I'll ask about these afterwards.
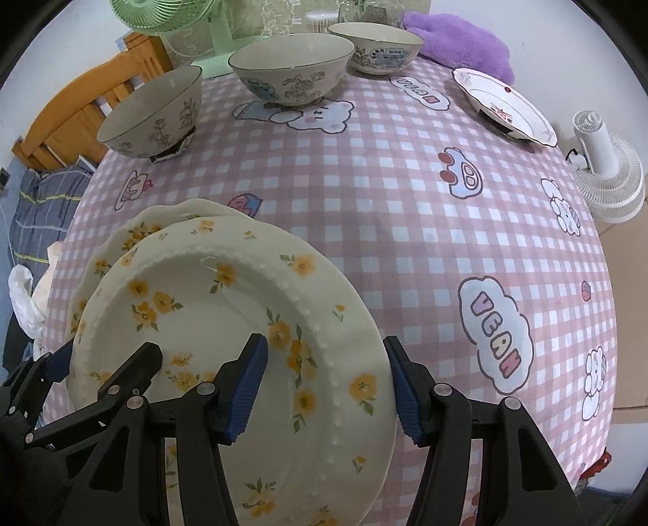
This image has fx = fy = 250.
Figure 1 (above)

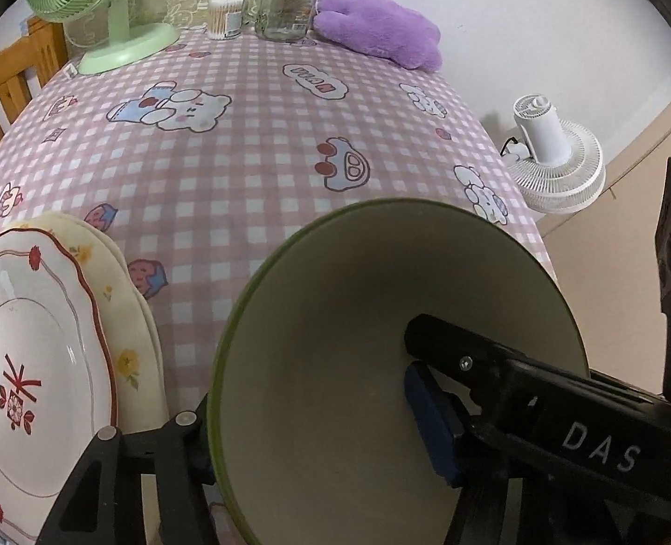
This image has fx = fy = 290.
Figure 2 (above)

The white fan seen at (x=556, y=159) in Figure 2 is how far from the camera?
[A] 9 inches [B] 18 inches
[B] 18 inches
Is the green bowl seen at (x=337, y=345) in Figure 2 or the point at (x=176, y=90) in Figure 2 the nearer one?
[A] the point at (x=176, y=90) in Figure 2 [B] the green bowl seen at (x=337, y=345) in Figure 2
[B] the green bowl seen at (x=337, y=345) in Figure 2
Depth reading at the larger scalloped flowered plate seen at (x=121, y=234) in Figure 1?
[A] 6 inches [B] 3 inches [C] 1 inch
[A] 6 inches
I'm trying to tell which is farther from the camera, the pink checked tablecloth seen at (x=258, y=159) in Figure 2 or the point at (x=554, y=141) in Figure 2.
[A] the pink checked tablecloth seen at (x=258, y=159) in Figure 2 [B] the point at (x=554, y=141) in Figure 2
[B] the point at (x=554, y=141) in Figure 2
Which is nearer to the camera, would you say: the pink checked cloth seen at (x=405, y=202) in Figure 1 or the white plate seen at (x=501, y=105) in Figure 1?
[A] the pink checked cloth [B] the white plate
[A] the pink checked cloth
